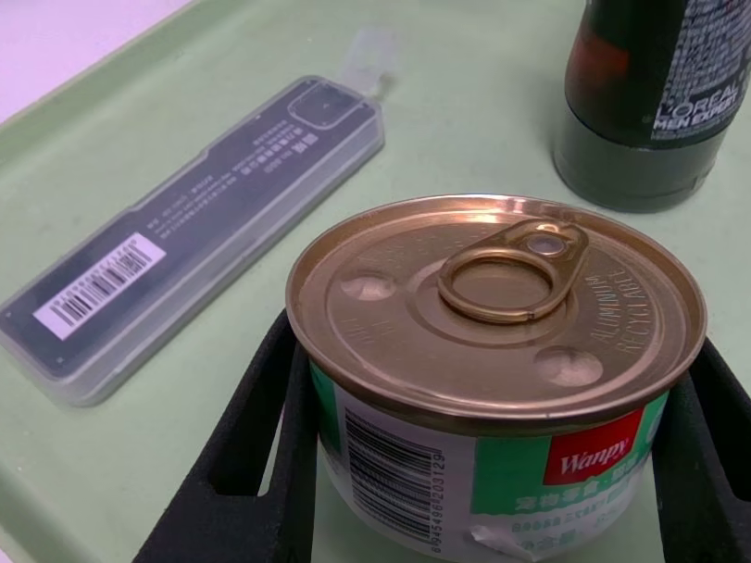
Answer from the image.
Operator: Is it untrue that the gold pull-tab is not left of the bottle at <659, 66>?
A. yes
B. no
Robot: A.
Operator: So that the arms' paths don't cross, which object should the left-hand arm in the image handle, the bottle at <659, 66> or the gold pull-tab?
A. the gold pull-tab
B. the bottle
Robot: A.
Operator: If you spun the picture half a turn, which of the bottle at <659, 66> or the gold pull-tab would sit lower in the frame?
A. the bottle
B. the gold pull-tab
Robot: A.
